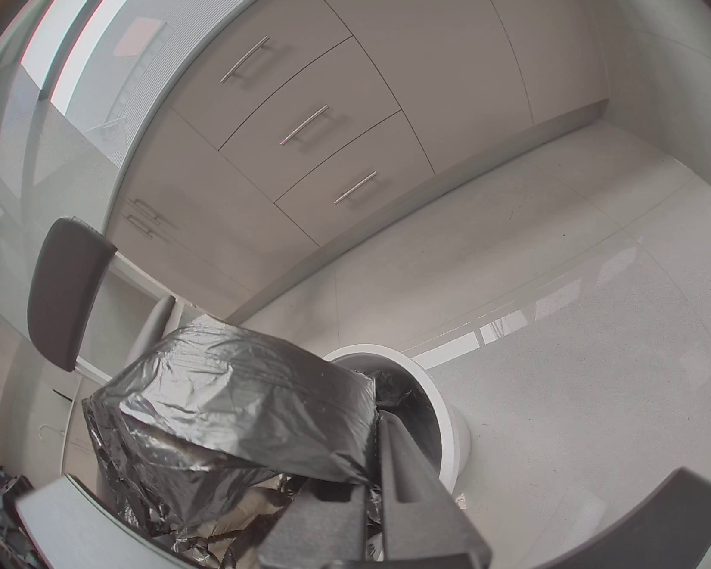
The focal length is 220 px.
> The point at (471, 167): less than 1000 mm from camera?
Yep
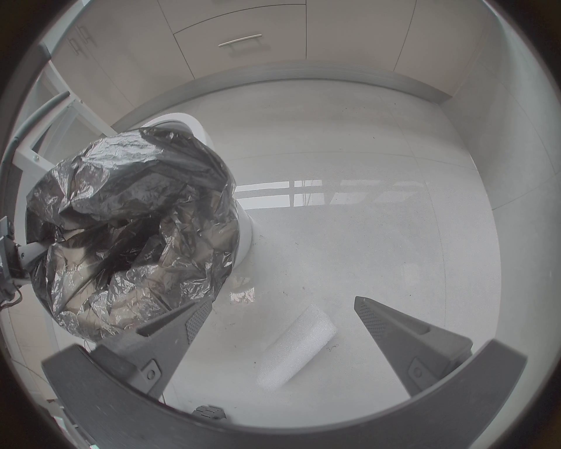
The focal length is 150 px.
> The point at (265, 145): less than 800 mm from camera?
Yep
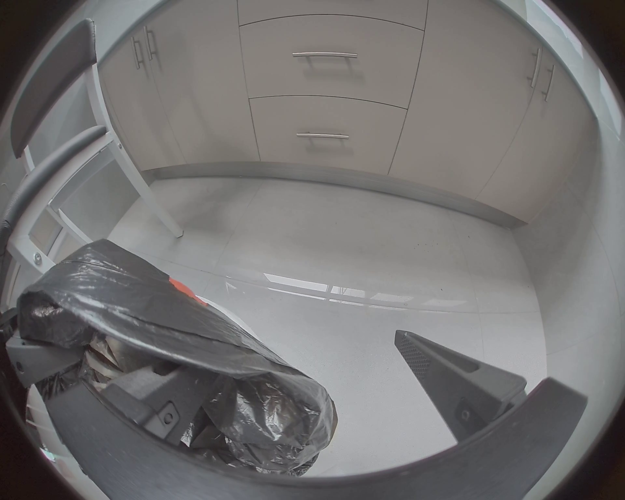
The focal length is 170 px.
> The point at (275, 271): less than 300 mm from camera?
Nope
